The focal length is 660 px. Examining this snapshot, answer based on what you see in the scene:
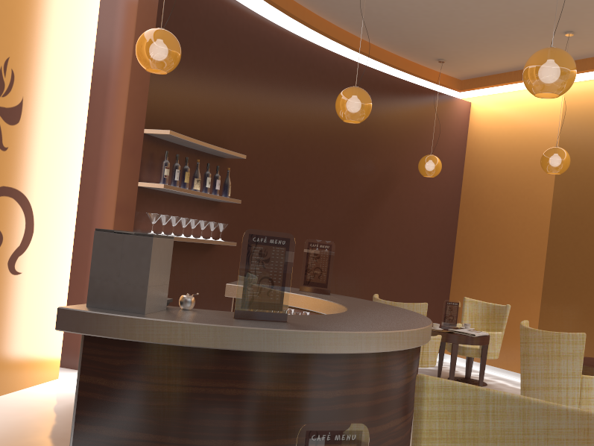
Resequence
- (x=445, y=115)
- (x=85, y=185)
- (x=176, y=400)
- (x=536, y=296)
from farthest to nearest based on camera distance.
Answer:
1. (x=445, y=115)
2. (x=536, y=296)
3. (x=85, y=185)
4. (x=176, y=400)

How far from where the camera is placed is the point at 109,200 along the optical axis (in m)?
6.44

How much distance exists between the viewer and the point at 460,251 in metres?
9.58

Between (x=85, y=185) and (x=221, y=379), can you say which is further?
(x=85, y=185)

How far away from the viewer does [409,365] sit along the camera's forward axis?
11.5 ft

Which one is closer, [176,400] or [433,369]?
[176,400]

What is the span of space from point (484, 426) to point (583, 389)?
124 inches

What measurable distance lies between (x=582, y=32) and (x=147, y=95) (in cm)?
458

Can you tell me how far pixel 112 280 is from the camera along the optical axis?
283 centimetres

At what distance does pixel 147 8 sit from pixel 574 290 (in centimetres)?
588

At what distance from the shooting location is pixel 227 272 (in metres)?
6.86

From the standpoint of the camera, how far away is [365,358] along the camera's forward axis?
312cm

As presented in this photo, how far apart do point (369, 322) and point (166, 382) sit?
1.17 metres

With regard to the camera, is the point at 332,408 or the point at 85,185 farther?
the point at 85,185

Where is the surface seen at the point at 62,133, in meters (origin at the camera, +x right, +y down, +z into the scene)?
(-2.02, -0.77, 5.73)

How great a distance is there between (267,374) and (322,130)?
5.43 m

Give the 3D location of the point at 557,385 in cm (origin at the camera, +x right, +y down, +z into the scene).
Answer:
(209, 131, 527)

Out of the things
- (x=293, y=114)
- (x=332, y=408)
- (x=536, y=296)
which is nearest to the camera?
(x=332, y=408)

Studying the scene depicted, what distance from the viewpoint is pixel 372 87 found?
28.0ft

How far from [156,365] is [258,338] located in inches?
17.4

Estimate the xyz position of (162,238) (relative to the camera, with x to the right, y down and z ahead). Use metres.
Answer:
(-0.59, 0.07, 2.91)

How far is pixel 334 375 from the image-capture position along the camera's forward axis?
3.00m

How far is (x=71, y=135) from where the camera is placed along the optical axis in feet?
19.2
